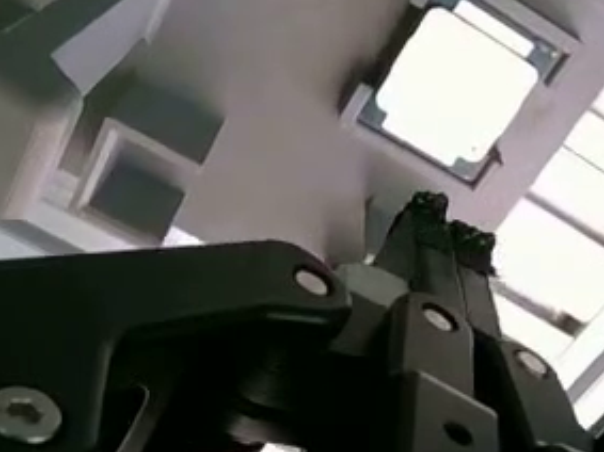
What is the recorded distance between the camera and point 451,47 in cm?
27.4

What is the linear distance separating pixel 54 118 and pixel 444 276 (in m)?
0.079

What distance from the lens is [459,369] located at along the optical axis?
10.9cm

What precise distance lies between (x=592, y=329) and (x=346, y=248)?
10.9cm

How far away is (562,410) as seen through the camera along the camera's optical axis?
11.8cm

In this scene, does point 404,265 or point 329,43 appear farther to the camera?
point 329,43

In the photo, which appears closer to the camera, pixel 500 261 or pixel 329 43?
pixel 329 43

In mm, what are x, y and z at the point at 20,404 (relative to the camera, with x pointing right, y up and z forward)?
(-25, -16, 75)

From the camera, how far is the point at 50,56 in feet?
0.584

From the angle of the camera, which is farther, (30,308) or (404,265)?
(404,265)

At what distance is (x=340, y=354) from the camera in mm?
111

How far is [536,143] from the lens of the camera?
30.1 cm

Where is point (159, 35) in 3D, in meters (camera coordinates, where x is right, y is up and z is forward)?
(-0.047, 0.063, 0.297)

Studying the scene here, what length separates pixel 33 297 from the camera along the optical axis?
0.089 meters

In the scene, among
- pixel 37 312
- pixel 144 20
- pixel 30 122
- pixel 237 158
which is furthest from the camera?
pixel 237 158

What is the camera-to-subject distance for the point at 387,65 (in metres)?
0.293

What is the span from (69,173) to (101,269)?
0.242 metres

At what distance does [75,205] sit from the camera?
28.4 centimetres

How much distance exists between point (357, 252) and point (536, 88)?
0.296 feet

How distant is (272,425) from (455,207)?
215 millimetres

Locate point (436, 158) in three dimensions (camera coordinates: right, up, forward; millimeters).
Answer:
(47, 23, 293)

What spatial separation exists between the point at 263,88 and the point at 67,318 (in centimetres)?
22.2

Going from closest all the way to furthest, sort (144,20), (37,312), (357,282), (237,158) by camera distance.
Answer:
(37,312) < (357,282) < (144,20) < (237,158)
